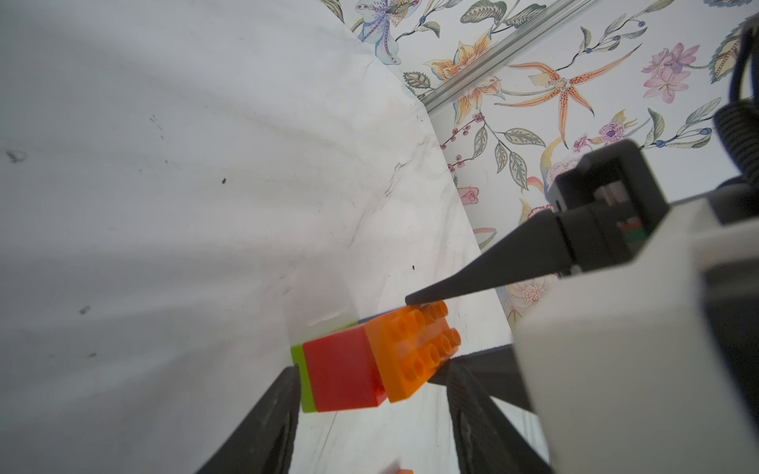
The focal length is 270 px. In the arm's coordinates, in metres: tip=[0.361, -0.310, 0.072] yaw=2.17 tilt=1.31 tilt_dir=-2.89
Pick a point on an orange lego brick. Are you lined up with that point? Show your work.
Orange lego brick: at (412, 338)
Spot straight below the gripper: (271, 399)
Offset right in the picture ≈ 0.018 m
Offset up in the picture ≈ 0.018 m
Picture right, in the arm's axes = (cos(yaw), sin(yaw)) = (cos(2.17), sin(2.17)) = (-0.564, 0.826)
Picture up, in the arm's axes = (-sin(yaw), cos(yaw)) = (-0.826, -0.564)
Move = offset right · picture right + offset up · picture up = 0.018 · (-0.564, 0.826) + 0.018 · (-0.826, -0.564) = (-0.025, 0.005) m
Goal = tip + move = (0.361, -0.310) + (-0.025, 0.005) = (0.336, -0.305) m
Distance to move = √((-0.025)² + 0.005²) = 0.025 m
Lined up (within 0.02 m)? 0.025 ≥ 0.02, so no
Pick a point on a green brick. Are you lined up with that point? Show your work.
Green brick: at (296, 354)
Spot straight below the gripper: (271, 399)
Offset right in the picture ≈ 0.006 m
Offset up in the picture ≈ 0.020 m
Picture right, in the arm's axes = (cos(yaw), sin(yaw)) = (cos(2.17), sin(2.17)) = (-0.564, 0.826)
Picture up, in the arm's axes = (-sin(yaw), cos(yaw)) = (-0.826, -0.564)
Move = offset right · picture right + offset up · picture up = 0.006 · (-0.564, 0.826) + 0.020 · (-0.826, -0.564) = (-0.020, -0.006) m
Goal = tip + move = (0.361, -0.310) + (-0.020, -0.006) = (0.341, -0.316) m
Distance to move = √((-0.020)² + (-0.006)²) = 0.021 m
Lined up (within 0.02 m)? 0.021 ≥ 0.02, so no
